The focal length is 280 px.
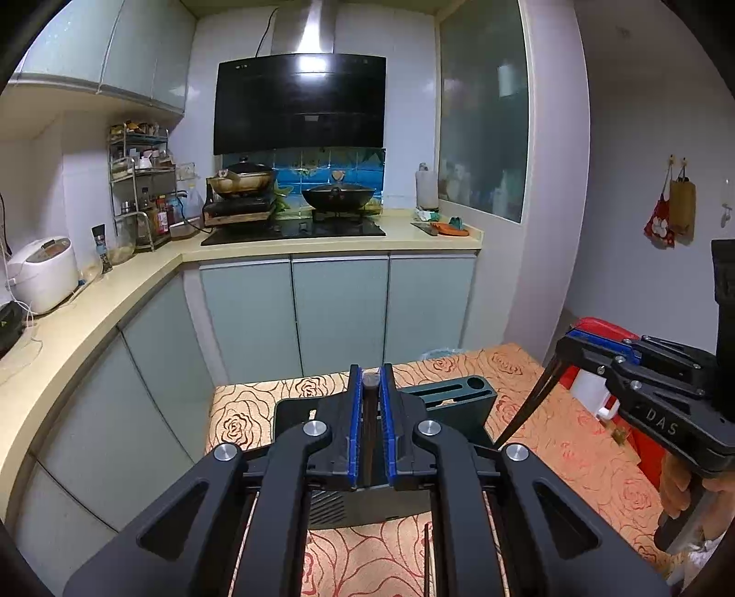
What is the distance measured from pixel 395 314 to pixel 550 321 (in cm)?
66.6

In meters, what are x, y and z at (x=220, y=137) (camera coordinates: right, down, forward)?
(-0.708, -0.809, 1.056)

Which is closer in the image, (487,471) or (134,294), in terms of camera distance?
(487,471)

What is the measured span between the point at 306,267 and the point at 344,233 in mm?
210

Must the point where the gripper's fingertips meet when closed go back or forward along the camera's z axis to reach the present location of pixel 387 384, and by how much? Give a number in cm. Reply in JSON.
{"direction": "back", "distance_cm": 2.4}

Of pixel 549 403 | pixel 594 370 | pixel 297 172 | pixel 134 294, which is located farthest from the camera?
pixel 297 172

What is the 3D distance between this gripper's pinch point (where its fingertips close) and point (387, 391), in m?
0.03

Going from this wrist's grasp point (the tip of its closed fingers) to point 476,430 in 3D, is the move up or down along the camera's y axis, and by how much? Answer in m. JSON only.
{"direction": "down", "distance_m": 0.100}

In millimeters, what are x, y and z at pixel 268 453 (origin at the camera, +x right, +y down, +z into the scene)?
(-28, 42, 68)

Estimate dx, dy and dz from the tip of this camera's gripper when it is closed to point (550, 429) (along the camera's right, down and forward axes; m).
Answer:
(0.311, 0.176, 0.241)

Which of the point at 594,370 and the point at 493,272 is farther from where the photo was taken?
the point at 493,272

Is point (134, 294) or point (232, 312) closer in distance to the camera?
point (134, 294)

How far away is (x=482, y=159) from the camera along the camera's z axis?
3.284ft

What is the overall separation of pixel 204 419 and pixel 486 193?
1.50m

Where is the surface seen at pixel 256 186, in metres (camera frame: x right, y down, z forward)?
(-0.453, -0.485, 1.024)

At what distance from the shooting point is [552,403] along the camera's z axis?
42.5 centimetres

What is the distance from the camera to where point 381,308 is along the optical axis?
114.0cm

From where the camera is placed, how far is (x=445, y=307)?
119.5cm

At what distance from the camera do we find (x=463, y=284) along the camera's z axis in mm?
1158

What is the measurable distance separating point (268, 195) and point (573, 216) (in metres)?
1.22

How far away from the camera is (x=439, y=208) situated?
1431mm

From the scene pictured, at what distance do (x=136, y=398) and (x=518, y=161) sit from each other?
4.514ft

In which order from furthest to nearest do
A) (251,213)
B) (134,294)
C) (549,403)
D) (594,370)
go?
1. (251,213)
2. (134,294)
3. (549,403)
4. (594,370)

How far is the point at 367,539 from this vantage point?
0.792 ft

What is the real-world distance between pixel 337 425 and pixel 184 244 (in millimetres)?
1231

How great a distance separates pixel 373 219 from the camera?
4.536 ft

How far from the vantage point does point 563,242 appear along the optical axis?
83.8 centimetres
